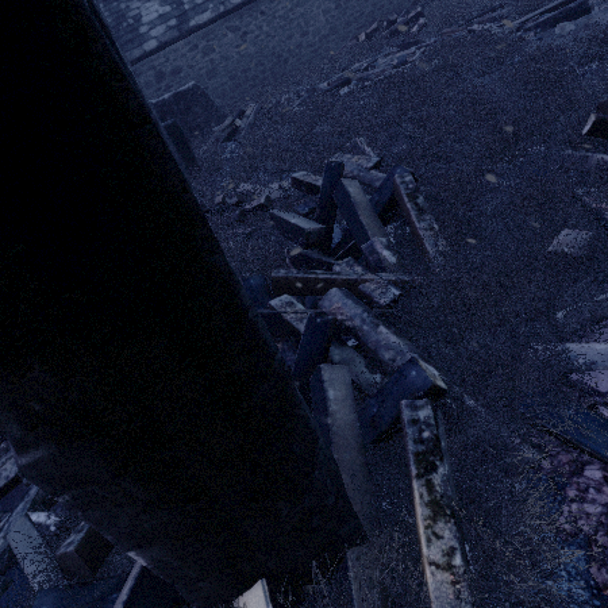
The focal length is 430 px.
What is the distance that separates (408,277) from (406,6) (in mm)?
16300

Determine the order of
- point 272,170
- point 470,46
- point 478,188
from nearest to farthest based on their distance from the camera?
1. point 478,188
2. point 272,170
3. point 470,46

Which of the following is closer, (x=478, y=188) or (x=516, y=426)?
(x=516, y=426)

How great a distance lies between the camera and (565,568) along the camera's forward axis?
6.55 feet

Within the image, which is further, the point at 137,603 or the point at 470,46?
the point at 470,46

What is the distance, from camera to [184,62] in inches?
537

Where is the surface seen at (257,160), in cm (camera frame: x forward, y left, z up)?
(835, 94, 276)

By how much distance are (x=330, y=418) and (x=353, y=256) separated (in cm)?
240

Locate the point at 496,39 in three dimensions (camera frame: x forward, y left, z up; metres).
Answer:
(8.00, -3.28, 4.56)

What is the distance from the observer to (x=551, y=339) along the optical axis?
8.69 ft

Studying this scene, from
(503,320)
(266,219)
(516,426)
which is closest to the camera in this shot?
(516,426)

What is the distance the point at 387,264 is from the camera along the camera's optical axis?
3.88 meters

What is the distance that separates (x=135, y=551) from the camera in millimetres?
1595

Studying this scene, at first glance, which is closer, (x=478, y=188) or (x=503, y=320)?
(x=503, y=320)

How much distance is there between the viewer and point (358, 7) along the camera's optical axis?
49.9ft

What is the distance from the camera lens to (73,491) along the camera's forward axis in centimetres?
136

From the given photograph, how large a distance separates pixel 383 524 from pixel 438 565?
49 cm

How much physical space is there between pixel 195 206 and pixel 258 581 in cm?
172

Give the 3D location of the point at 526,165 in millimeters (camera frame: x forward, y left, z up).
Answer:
(4463, -2120, 1332)

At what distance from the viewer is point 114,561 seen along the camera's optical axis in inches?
95.1

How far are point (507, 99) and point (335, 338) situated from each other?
439 cm

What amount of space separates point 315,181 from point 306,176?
0.23 metres

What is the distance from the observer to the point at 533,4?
9.60m
